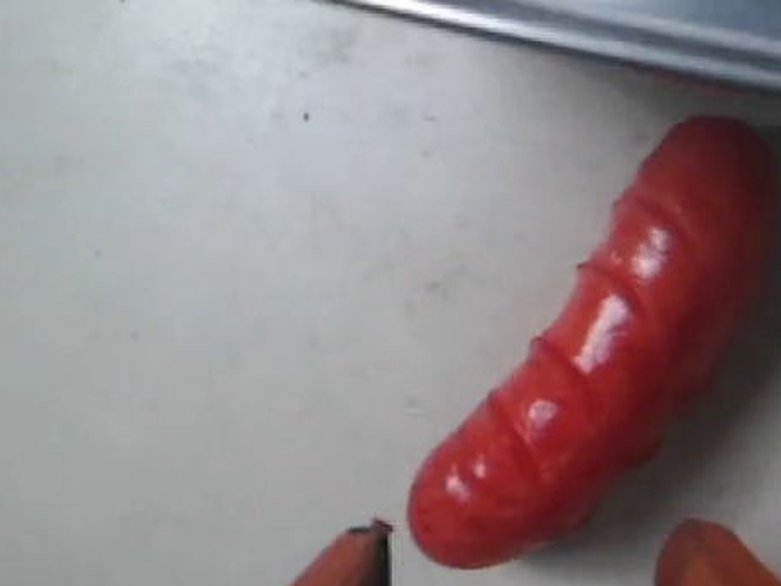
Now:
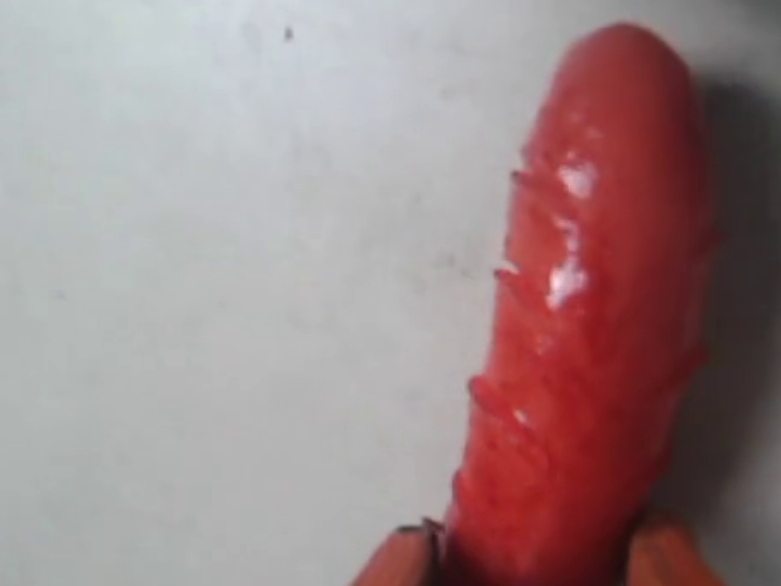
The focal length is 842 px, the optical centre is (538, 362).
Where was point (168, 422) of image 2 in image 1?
[230, 469]
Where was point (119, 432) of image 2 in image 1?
[192, 481]
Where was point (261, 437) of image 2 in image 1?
[300, 476]
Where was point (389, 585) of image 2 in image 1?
moved
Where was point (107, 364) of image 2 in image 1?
[184, 425]
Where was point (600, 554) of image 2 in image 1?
moved
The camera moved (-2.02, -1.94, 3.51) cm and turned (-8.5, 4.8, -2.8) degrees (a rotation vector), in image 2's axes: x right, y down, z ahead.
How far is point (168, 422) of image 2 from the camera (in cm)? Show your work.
Same point in image 1: (230, 469)
Lens distortion: small
Without the rotation = (230, 469) rotated by (8.5, -4.8, 2.8) degrees = (148, 328)
Parallax in y = 328 - 422 = -94 px
Pixels from centre = 328 - 362 = -34 px
Depth = (focal length · move down - pixels from centre · move ahead) / parallax = (842 · (-1.94) - (-34) · 3.51) / (-94) = (-1633.48 - (-119.34)) / (-94) = -1514.14 / (-94) = 16.1 cm
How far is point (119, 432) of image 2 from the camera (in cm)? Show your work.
Same point in image 1: (192, 481)
Lens distortion: small
Without the rotation = (192, 481) rotated by (8.5, -4.8, 2.8) degrees = (107, 338)
Parallax in y = 338 - 432 = -94 px
Pixels from centre = 338 - 362 = -24 px
Depth = (focal length · move down - pixels from centre · move ahead) / parallax = (842 · (-1.94) - (-24) · 3.51) / (-94) = (-1633.48 - (-84.24)) / (-94) = -1549.24 / (-94) = 16.5 cm
